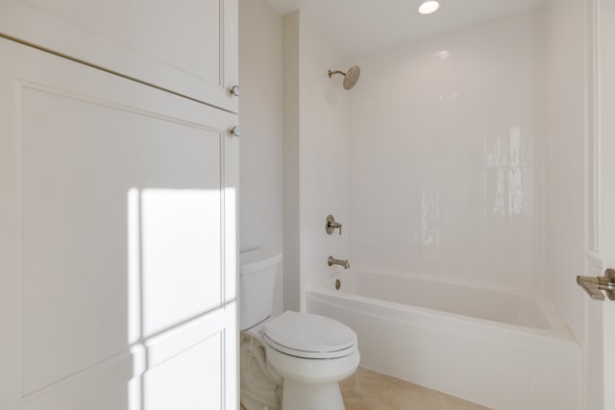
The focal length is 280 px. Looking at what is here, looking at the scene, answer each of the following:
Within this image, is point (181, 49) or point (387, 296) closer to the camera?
point (181, 49)

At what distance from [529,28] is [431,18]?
0.67 m

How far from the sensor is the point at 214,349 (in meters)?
0.95

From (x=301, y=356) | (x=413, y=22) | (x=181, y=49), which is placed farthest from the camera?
(x=413, y=22)

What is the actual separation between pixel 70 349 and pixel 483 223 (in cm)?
241

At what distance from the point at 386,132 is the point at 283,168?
1064mm

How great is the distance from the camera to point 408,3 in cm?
192

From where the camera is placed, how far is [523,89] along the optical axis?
6.69ft

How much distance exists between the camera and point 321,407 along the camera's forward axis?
1.31 metres

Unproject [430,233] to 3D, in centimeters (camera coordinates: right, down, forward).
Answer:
(102, 24, 234)

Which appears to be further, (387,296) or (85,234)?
(387,296)

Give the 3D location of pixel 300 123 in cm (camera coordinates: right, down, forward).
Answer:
(-5, -57, 200)

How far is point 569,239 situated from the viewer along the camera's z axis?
4.86 ft

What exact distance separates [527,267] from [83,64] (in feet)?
8.57

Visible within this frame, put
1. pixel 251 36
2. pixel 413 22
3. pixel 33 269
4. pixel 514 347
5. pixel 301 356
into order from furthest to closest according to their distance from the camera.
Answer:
1. pixel 413 22
2. pixel 251 36
3. pixel 514 347
4. pixel 301 356
5. pixel 33 269

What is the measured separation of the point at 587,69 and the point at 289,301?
6.49ft

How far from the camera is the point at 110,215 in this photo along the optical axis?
0.67 metres

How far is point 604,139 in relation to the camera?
988mm

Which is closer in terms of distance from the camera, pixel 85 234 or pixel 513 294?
pixel 85 234

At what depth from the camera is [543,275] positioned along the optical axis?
1.99 metres

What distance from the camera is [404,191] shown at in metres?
2.45

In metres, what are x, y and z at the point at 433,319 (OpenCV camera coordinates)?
(0.75, 0.68, 1.68)

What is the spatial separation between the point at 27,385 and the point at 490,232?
2.49 m
